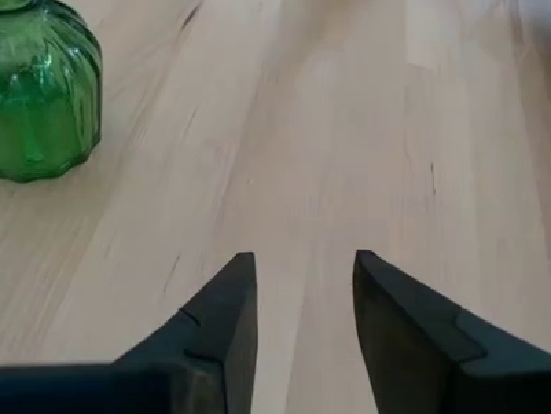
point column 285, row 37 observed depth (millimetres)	286
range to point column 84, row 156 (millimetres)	195
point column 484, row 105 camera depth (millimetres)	315
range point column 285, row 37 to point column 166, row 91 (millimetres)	94
